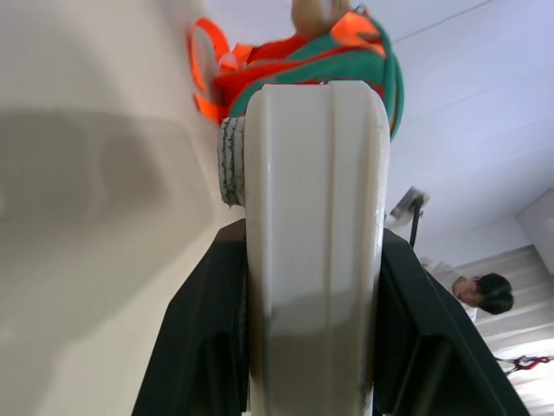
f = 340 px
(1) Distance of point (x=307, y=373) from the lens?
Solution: Roughly 2.7 inches.
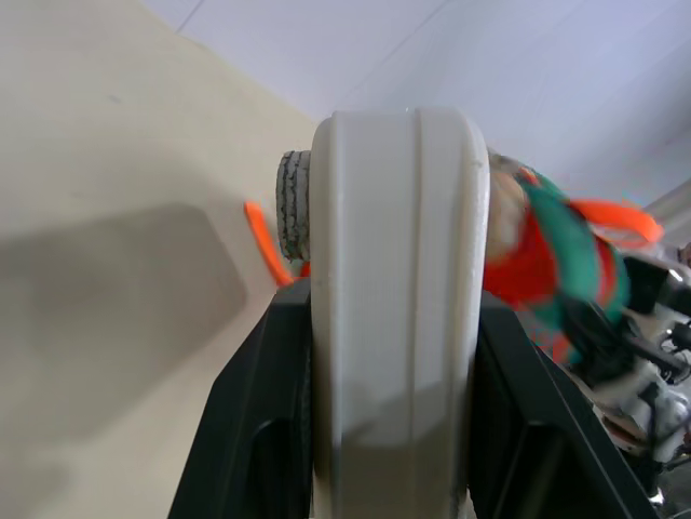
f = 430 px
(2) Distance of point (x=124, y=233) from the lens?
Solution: Roughly 8.4 inches.
